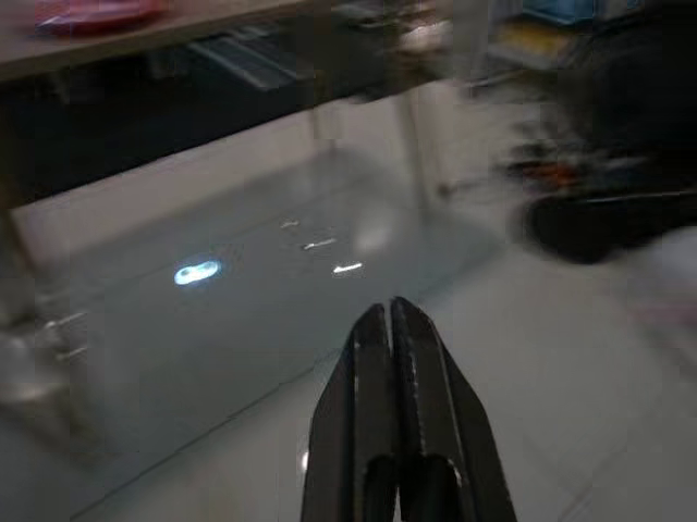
The surface at x=549, y=483 is at a depth of 824 mm.
Going straight from the surface at x=156, y=500 to the surface at x=549, y=483 covers 726 mm.
The distance from the camera to the surface at x=156, y=500 comes out to 819 mm.
The depth of the surface at x=254, y=399 is 942 mm.
The surface at x=246, y=422 sits 908 mm from the camera.
The depth of the surface at x=208, y=462 is 857 mm.
